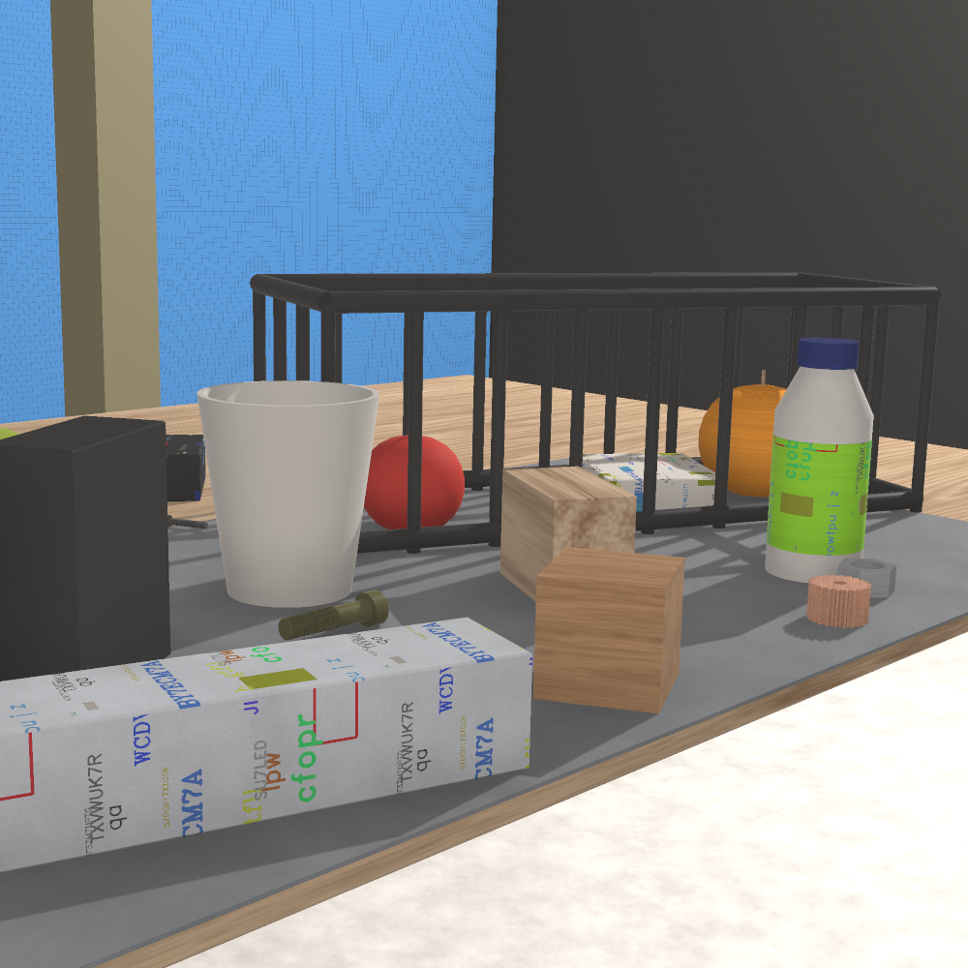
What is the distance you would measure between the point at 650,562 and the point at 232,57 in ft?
10.282

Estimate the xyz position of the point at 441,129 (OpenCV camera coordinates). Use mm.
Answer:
(-116, -975, 4008)

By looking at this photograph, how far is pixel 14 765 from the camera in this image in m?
0.412

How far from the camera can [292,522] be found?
26.30 inches

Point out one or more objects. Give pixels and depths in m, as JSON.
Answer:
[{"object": "block", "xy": [559, 519], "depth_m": 0.672}, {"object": "bottle", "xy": [819, 465], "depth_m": 0.732}]

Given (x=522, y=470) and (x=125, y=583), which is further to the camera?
(x=522, y=470)

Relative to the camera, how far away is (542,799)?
53.4 centimetres

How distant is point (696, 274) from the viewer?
0.983 meters

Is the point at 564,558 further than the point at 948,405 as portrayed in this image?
No

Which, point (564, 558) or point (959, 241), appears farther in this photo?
point (959, 241)

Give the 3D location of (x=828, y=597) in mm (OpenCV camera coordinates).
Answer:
(158, 52, 669)

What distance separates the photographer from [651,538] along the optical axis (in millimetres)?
832

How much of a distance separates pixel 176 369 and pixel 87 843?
313.6 centimetres

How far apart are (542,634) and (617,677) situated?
3.3 centimetres

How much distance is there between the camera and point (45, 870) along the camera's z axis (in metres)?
0.419

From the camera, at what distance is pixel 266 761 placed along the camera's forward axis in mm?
450

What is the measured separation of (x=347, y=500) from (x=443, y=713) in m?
0.219

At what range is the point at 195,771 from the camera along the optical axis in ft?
1.440
